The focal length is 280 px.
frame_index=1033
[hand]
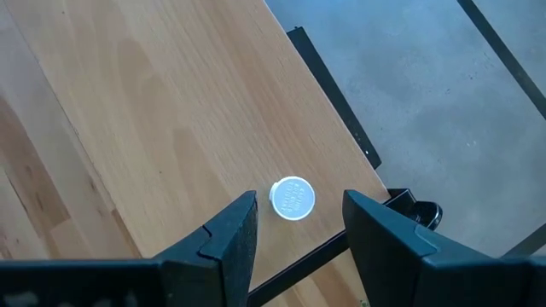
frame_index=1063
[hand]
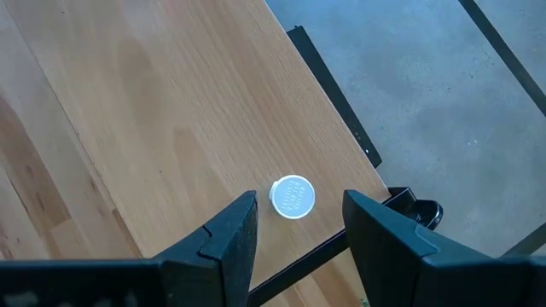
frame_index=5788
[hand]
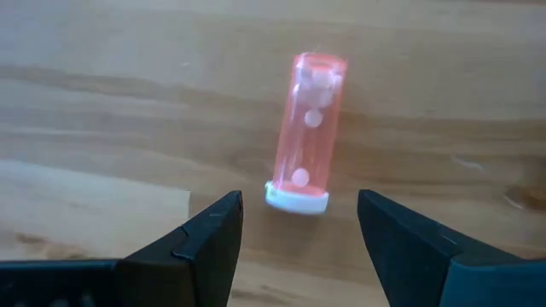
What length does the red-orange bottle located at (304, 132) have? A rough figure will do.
71 mm
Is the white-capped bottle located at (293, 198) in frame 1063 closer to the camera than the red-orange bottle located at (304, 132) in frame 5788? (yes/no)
no
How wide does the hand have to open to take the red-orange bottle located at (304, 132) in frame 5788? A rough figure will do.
26 mm
